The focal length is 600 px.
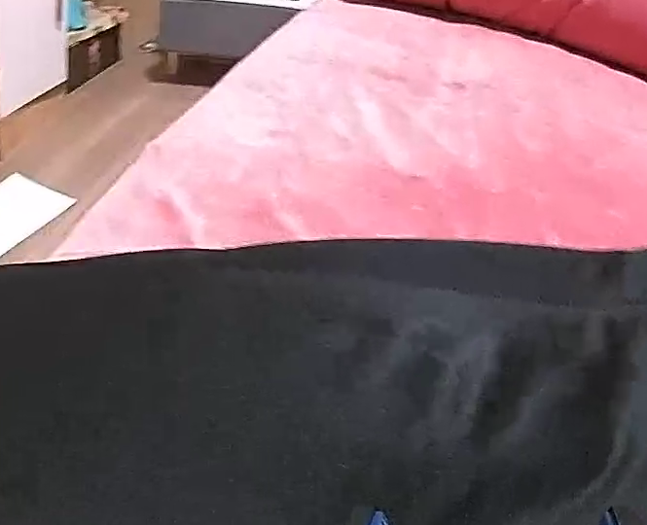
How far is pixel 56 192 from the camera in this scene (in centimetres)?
118.6

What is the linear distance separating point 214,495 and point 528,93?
0.41 meters

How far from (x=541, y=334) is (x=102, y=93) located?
66.76 inches

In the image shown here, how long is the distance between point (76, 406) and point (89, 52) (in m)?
1.75

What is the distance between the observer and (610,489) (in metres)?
0.14

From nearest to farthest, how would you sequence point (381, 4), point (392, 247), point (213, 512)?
point (213, 512)
point (392, 247)
point (381, 4)

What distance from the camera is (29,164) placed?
50.05 inches

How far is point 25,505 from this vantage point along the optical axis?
13.2 cm

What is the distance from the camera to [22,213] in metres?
1.11

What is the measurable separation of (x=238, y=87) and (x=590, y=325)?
1.041 ft

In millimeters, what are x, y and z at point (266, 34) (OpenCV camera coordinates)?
(-183, -615, 1547)

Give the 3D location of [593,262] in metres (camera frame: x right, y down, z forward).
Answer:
(0.102, -0.001, 0.211)

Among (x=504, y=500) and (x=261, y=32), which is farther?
(x=261, y=32)

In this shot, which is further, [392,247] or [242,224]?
[242,224]

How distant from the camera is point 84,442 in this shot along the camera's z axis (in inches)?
5.84

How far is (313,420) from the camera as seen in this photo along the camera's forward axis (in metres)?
0.16

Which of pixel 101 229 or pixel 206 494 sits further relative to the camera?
pixel 101 229

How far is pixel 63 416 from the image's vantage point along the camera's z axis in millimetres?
154

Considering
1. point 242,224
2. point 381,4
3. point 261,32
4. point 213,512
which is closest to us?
point 213,512

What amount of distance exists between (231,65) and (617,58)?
1.37m

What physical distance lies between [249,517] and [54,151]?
1.39 metres

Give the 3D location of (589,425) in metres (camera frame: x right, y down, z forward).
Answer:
(0.078, 0.048, 0.160)

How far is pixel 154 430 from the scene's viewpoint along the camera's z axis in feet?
0.50
